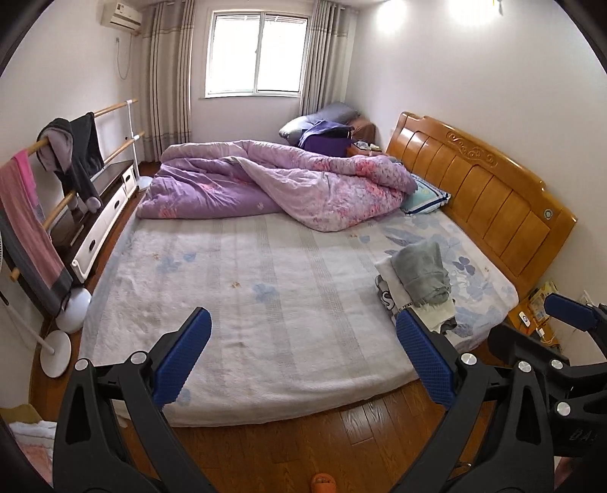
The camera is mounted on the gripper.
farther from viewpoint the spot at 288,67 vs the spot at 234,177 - The spot at 288,67.
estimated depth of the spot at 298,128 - 246 cm.
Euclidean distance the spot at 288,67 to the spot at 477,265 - 323 cm.
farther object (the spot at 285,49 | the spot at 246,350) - The spot at 285,49.
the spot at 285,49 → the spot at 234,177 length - 256 cm.
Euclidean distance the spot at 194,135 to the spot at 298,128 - 150 cm.
